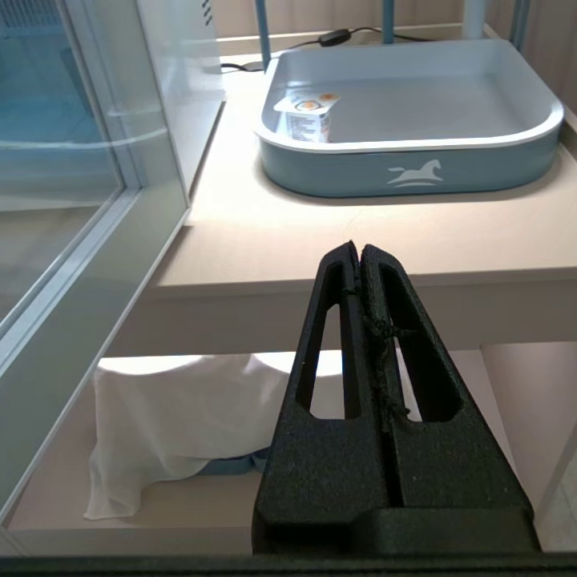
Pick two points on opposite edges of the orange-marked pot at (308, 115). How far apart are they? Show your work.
Physical size ≈ 5.6 cm
Opposite edges: (280, 112), (329, 118)
Apparent size = √((329 - 280)² + (118 - 112)²) = 49 px
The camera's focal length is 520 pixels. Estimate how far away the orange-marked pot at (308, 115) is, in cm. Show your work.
Distance from the camera = focal length · physical size / apparent size = 520 · 5.6 / 49 = 59.4 cm
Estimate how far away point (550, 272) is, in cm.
45.2
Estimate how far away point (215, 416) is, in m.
0.764
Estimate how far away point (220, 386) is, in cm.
73.9
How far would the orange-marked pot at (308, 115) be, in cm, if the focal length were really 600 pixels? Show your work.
Distance from the camera = focal length · physical size / apparent size = 600 · 5.6 / 49 = 68.6 cm
